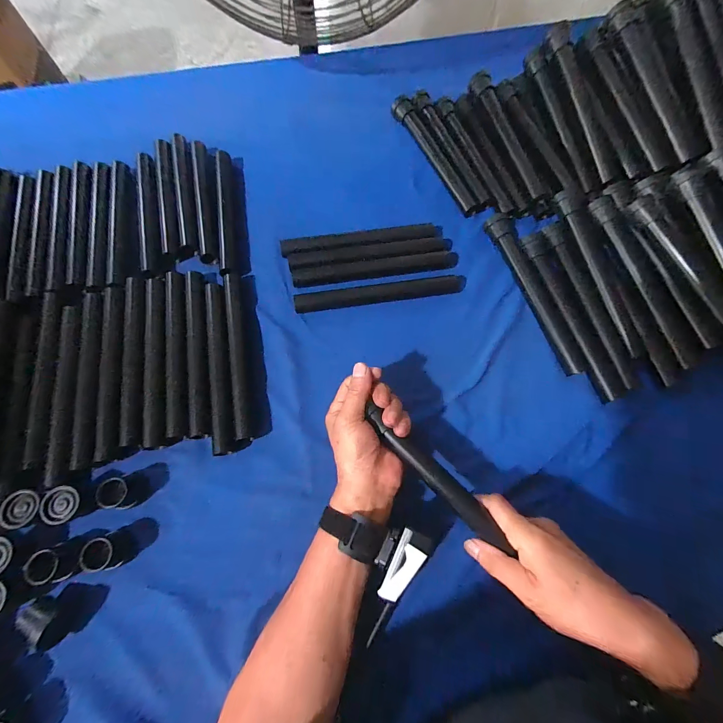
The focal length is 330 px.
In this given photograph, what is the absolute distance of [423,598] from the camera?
0.338 m

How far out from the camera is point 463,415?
40.4cm

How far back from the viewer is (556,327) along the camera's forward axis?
437 millimetres

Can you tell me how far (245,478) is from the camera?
1.226 ft

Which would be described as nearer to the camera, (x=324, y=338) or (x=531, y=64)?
(x=324, y=338)

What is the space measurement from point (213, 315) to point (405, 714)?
18.77 inches

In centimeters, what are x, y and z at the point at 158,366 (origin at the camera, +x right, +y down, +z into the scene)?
(-24.5, 0.6, 39.8)

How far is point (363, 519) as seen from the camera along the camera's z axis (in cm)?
30.6

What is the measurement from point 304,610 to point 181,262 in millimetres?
445

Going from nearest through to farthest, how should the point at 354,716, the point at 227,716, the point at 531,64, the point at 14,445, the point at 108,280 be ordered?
the point at 227,716
the point at 354,716
the point at 14,445
the point at 108,280
the point at 531,64

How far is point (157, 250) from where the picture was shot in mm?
465

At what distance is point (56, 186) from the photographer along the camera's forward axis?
0.511 metres

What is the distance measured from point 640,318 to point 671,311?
0.117ft

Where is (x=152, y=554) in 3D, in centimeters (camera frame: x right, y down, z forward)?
(-22.0, 20.3, 34.7)

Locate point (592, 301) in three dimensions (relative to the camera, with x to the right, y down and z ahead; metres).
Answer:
(0.313, -0.081, 0.445)

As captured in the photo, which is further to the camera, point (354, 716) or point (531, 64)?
point (531, 64)

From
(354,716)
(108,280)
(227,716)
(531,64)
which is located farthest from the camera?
(531,64)

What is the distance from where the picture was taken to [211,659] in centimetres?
32.1

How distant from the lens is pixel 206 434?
377mm

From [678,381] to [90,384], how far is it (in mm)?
716

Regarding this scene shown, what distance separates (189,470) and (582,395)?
0.480 m

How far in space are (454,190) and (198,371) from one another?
46.1cm

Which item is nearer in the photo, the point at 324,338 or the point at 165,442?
the point at 165,442
